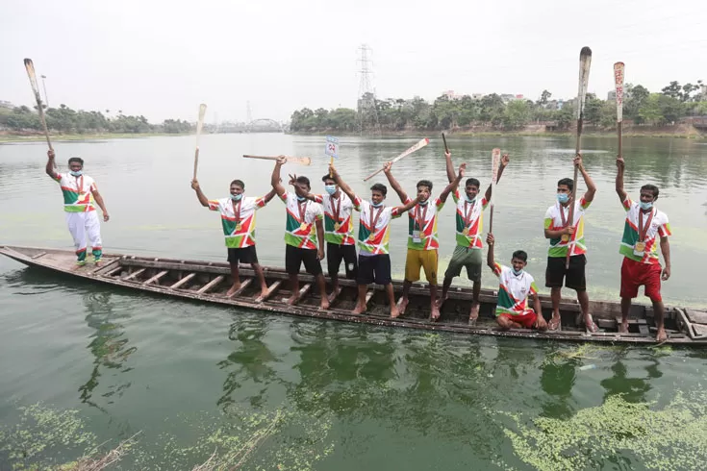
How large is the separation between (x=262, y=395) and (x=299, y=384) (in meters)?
0.50

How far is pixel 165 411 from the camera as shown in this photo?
5.07 m

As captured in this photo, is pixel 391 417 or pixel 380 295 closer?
pixel 391 417

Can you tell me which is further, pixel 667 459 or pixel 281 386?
pixel 281 386

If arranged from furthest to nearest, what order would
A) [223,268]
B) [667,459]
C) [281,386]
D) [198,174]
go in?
[198,174]
[223,268]
[281,386]
[667,459]

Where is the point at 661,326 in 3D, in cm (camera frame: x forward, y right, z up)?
(602, 429, -127)

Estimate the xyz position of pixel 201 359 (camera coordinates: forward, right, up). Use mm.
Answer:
(6242, -2199, -1788)

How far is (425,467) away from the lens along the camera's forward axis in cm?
422

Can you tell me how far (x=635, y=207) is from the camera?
5895 millimetres

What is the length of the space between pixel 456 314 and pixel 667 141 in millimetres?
55117

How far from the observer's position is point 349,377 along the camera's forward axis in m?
5.72

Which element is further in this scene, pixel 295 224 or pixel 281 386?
pixel 295 224

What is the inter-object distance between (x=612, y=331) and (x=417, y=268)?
10.1 feet

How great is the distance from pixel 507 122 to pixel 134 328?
77.4 metres

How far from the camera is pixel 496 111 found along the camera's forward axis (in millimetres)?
77125

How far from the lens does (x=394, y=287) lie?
24.8 ft

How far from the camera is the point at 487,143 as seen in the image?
55.9 meters

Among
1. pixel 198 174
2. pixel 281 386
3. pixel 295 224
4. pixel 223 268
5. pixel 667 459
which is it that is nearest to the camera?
pixel 667 459

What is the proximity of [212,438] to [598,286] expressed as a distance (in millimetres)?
8321

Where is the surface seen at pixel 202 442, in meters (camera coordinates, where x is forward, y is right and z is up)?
(4.54, -1.59, -2.18)

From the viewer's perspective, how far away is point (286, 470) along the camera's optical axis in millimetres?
4164

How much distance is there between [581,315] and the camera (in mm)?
6570

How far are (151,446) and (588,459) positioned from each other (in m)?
4.43
